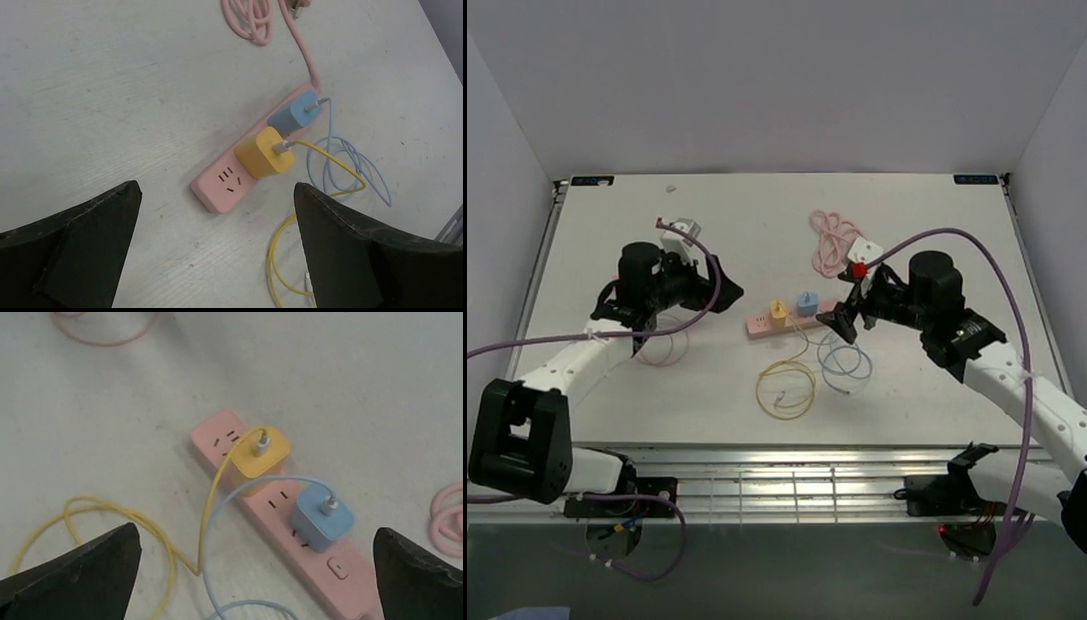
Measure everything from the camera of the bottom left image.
Operator: how far in front of the tool tip is the strip at (346, 581), along the approach
Robot: 7.5 cm
Operator: left or right of the gripper, the strip at (346, 581)?
Robot: right
